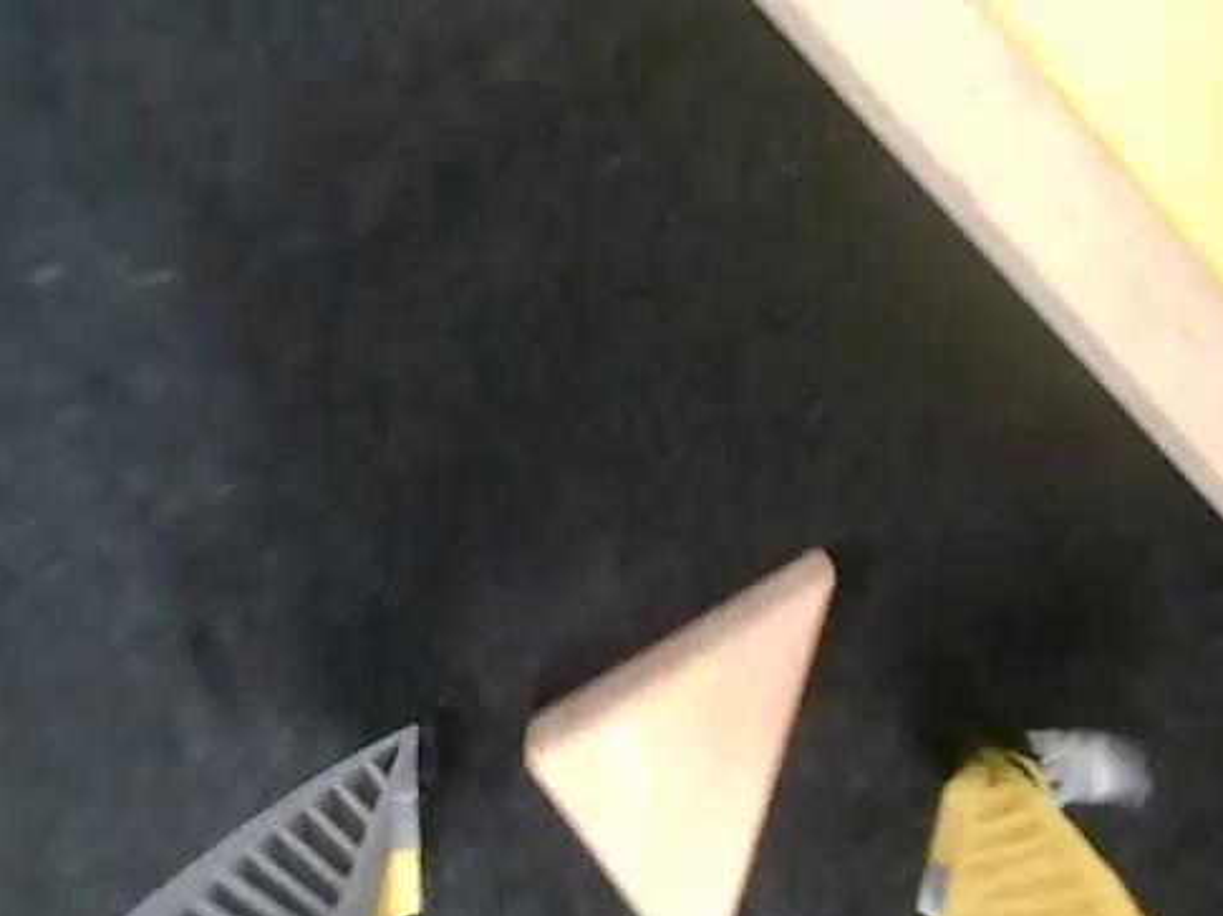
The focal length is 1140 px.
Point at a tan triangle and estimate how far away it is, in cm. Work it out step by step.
Pixel: (684, 760)
Endpoints: (543, 711), (775, 781)
Size in the image = √((775 - 543)² + (781 - 711)²) = 242 px
Physical size ≈ 2.4 cm
Depth = focal length × physical size / size in the image = 1140 × 2.4 / 242 = 11.3 cm
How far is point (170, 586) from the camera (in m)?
0.115
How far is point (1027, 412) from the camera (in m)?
0.105
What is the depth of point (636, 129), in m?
0.098
